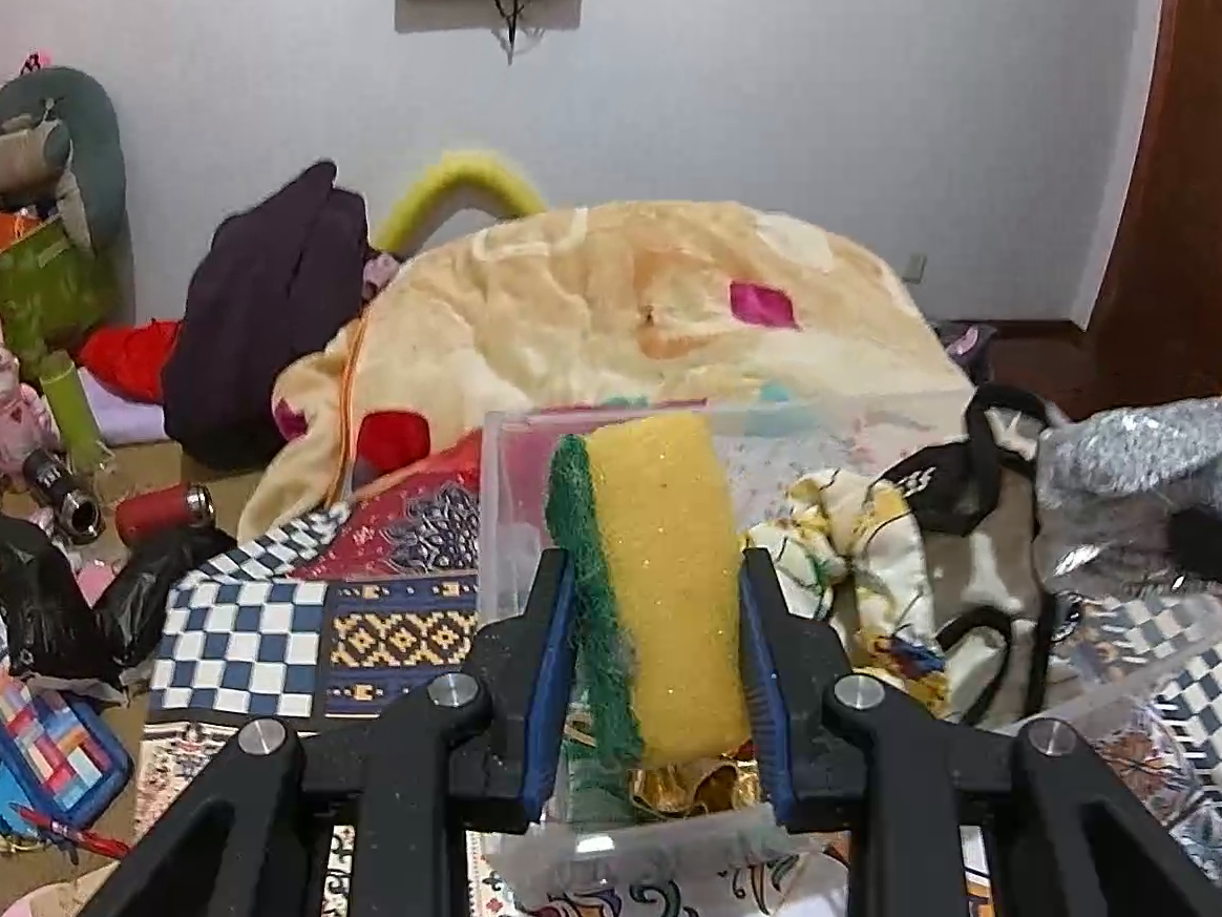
I'm curious, is the yellow sponge narrower than 12 mm?
(A) No
(B) Yes
-> A
In the wrist camera image, does the yellow sponge need to be moved right or left to be at the dark garment at x=276, y=285?
(A) left
(B) right
-> A
Benchmarked against the dark garment at x=276, y=285, is the yellow sponge farther or closer from the viewer's standpoint?
(A) closer
(B) farther
-> A
Measured from the dark garment at x=276, y=285, is the yellow sponge up or down in the camera frame?
(A) up
(B) down
-> B
